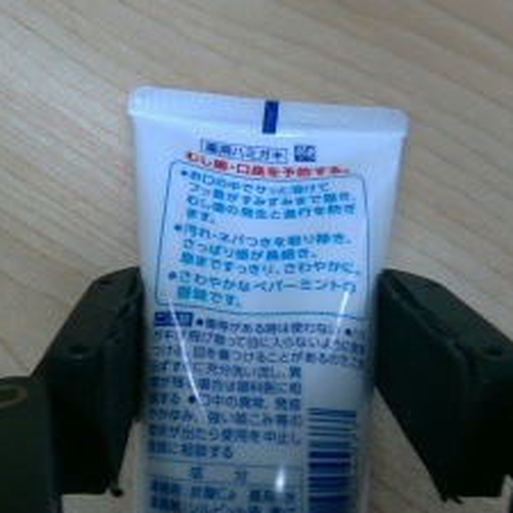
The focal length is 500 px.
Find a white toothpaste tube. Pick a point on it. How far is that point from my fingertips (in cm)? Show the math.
Where the fingertips would meet: at (257, 302), depth ~ 11.2 cm
White toothpaste tube: at (263, 283), depth ~ 8.3 cm
Ahead = object depth - fingertip depth = 8.3 - 11.2 = -2.9 cm
Right of the fingertips ~ -0.1 cm
Down from the fingertips ~ -0.5 cm
Straight-line distance = sqrt(ahead**2 + right**2 + down**2) = sqrt((-2.9)**2 + (-0.1)**2 + (-0.5)**2) = 2.9 cm
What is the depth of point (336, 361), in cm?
8.0
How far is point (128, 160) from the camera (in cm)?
11.7
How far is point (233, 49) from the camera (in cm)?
11.9
